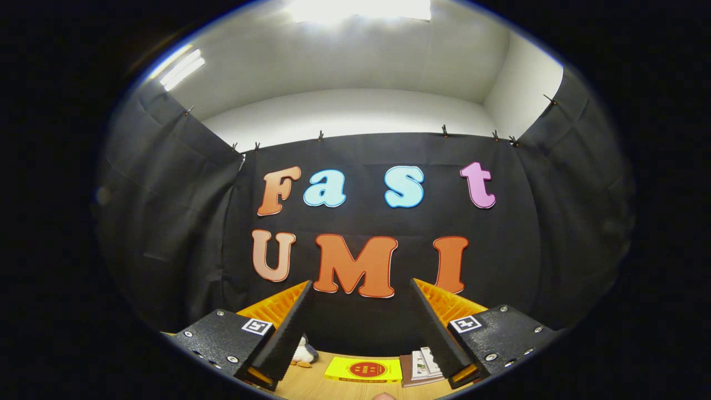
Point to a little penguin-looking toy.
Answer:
(303, 354)

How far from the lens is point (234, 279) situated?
2.808 feet

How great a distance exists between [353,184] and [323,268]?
51.2 centimetres

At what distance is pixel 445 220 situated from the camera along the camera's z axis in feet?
2.53

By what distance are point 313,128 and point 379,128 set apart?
0.76 meters

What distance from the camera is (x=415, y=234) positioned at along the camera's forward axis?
771 mm

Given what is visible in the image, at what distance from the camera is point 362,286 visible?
716 millimetres

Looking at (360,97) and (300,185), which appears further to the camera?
(360,97)

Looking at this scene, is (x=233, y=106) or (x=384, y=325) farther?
(x=233, y=106)

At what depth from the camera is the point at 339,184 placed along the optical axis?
0.98 m

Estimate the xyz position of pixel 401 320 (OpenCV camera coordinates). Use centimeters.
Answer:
(17.1, 55.1, 61.6)

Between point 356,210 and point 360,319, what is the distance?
588 mm

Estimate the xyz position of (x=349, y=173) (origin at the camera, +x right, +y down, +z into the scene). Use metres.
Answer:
(-0.065, -0.214, 0.998)

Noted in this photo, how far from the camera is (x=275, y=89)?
6.766 ft

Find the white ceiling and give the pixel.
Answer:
[355,61]

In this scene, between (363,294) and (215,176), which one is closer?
(363,294)

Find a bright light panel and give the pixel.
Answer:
(358, 8)

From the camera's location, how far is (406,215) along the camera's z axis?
2.678 ft

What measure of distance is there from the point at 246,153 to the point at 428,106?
2245 millimetres

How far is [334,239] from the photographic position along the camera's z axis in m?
0.83
